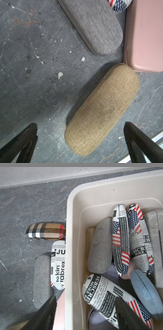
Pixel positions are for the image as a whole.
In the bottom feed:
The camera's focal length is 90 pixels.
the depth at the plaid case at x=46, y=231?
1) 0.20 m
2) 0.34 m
2

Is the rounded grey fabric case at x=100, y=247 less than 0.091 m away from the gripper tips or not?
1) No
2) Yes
1

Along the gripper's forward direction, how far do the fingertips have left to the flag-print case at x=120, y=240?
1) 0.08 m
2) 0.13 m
2

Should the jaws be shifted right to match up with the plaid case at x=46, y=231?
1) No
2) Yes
1

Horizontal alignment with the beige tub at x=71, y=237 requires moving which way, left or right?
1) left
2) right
1

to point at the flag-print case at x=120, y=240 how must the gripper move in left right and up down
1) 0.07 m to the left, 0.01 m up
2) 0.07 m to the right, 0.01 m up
2

